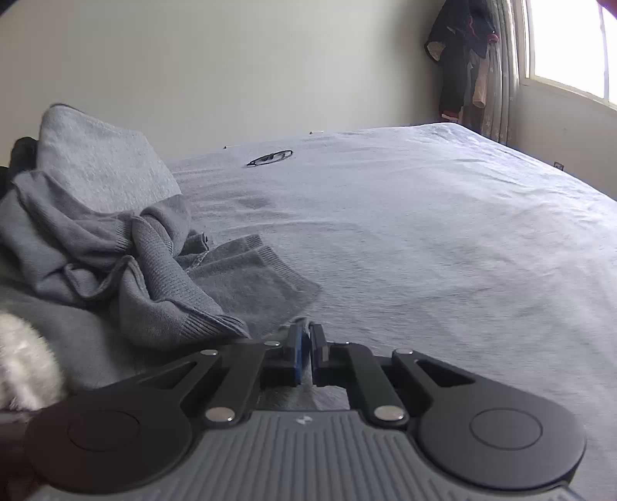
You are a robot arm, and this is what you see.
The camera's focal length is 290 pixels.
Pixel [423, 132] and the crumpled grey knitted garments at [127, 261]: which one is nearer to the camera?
The crumpled grey knitted garments at [127, 261]
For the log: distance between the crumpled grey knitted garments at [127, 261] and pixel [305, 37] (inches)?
61.3 in
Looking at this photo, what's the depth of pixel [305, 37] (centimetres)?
120.2 cm
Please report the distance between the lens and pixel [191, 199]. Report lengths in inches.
19.5 in
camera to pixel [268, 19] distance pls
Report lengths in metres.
1.056 m
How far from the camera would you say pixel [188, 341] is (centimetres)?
19.2 cm
